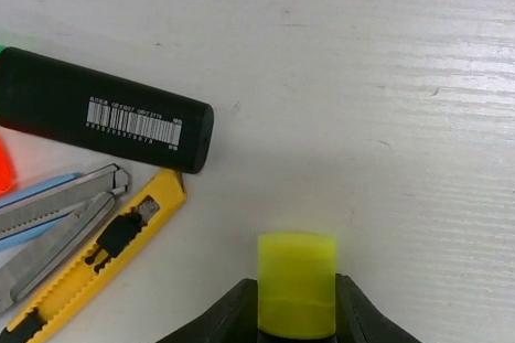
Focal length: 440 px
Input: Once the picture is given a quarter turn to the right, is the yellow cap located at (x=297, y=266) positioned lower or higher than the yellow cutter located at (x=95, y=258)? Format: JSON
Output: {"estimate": "lower"}
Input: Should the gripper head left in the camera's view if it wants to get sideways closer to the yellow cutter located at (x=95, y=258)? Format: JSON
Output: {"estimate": "yes"}
